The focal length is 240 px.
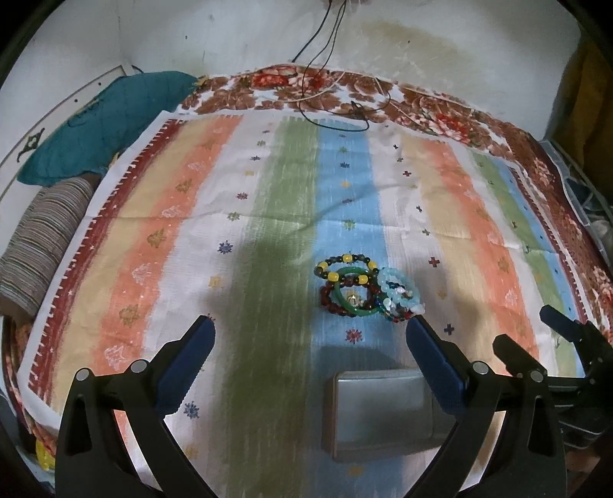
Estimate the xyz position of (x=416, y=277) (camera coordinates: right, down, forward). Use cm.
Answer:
(15.9, 3.7, 33.0)

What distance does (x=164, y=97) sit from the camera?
1.802 feet

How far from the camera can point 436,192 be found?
45.1 cm

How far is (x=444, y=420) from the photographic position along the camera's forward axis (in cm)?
20.8

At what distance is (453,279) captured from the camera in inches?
13.04

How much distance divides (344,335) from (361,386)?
0.070m

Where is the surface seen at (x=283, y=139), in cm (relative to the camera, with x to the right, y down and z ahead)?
(-6.3, -26.8, 51.1)

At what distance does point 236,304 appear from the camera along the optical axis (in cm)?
28.7

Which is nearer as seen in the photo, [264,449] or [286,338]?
[264,449]

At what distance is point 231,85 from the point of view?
0.664 meters

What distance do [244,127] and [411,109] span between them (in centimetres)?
57.2

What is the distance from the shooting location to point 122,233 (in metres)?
0.332

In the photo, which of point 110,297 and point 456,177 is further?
point 456,177

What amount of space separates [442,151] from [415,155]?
0.132m

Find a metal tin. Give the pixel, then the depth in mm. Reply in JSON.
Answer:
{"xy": [379, 412], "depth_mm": 221}

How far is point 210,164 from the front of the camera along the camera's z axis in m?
0.448

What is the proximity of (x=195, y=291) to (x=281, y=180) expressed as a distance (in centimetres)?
25.6

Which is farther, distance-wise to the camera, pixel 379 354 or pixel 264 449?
pixel 379 354
